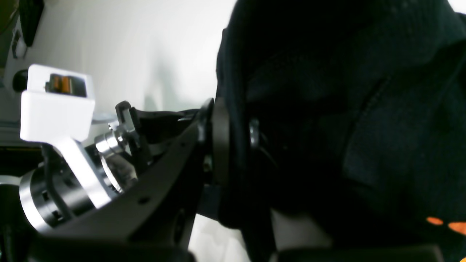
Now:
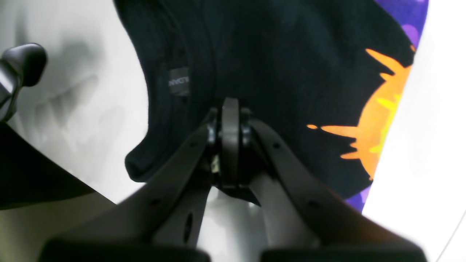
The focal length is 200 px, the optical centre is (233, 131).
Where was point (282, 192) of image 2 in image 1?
on the gripper
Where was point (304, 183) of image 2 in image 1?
on the gripper
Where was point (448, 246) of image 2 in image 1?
out of view
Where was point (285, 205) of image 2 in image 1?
on the gripper
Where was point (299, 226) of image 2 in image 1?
on the gripper
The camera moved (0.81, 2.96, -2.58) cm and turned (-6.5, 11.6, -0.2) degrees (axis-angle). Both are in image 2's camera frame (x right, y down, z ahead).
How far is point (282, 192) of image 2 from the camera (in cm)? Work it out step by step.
In image 1: it moves with the camera, so can't triangulate
Depth ≈ 6.4 cm
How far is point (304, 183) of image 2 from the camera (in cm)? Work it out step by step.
In image 1: it moves with the camera, so can't triangulate
Depth ≈ 6.4 cm
